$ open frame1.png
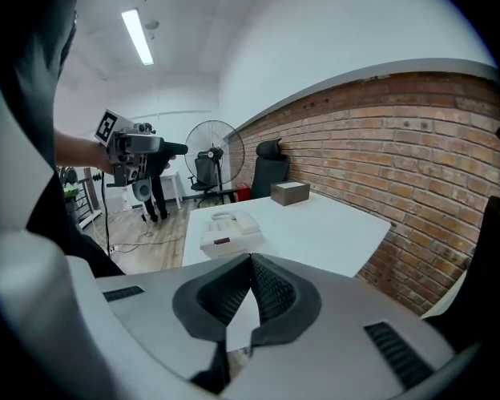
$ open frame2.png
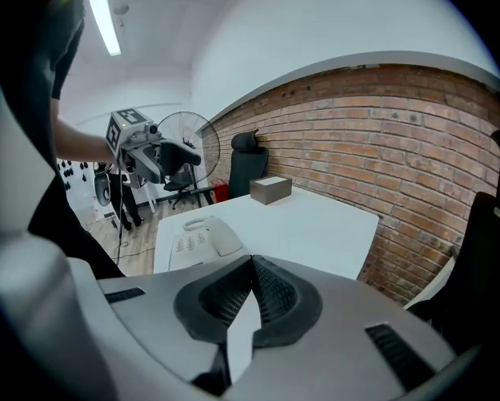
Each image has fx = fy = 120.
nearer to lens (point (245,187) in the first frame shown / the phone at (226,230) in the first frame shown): the phone at (226,230) in the first frame shown
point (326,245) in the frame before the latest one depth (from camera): 13.5 inches
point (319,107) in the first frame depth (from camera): 24.4 inches
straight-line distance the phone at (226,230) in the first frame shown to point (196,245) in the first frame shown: 5.1 inches
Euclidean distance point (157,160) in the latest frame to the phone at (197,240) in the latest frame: 8.8 inches
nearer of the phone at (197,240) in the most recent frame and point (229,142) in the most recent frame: the phone at (197,240) in the most recent frame
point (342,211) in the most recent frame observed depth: 19.0 inches
